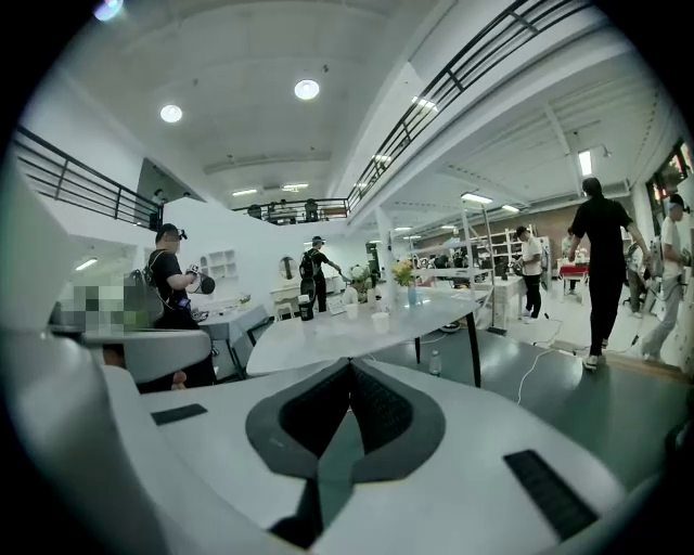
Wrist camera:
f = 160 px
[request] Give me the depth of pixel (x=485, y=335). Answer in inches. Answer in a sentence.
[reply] In this image, the depth of pixel (x=485, y=335) is roughly 66.3 in.
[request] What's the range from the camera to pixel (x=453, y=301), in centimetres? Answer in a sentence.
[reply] The z-distance from the camera to pixel (x=453, y=301) is 91.5 cm.
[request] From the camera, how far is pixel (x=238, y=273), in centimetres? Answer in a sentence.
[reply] Seen from the camera, pixel (x=238, y=273) lies at a depth of 334.0 cm.
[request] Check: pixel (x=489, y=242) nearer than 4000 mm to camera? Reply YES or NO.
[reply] YES
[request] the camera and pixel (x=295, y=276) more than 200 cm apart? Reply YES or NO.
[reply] YES
